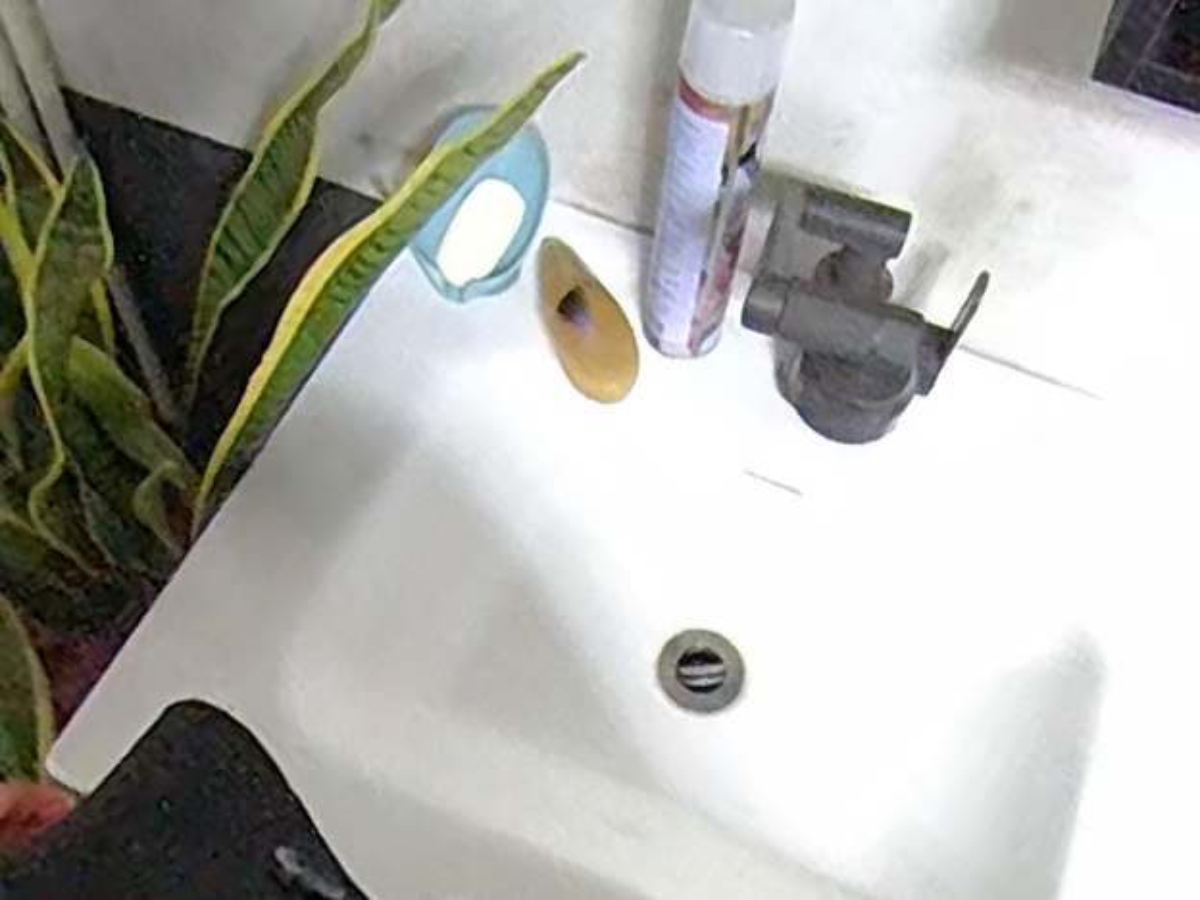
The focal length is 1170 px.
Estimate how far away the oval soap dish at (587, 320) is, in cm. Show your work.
Endpoints: (542, 240), (622, 400)
Real size ≈ 11.8 cm
Apparent size = √((622 - 542)² + (400 - 240)²) = 179 px
Depth = focal length × real size / apparent size = 1170 × 11.8 / 179 = 77.1 cm
